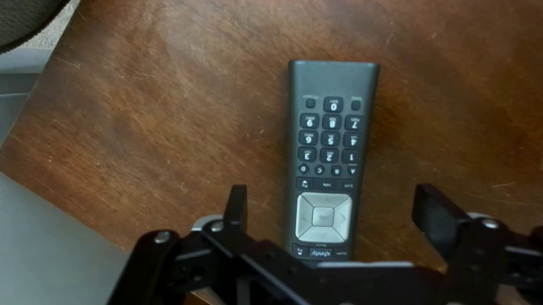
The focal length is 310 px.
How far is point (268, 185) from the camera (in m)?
0.217
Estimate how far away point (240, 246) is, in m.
0.098
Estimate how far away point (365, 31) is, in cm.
19.0
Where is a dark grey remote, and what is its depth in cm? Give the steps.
Location: (332, 85)
Edges: (289, 161), (363, 164)
Apparent span = sqrt((363 - 289)**2 + (164 - 161)**2) = 74 px
True span ~ 4.5 cm
Distance = focal length * true span / apparent span = 310 * 4.5 / 74 = 18.9 cm
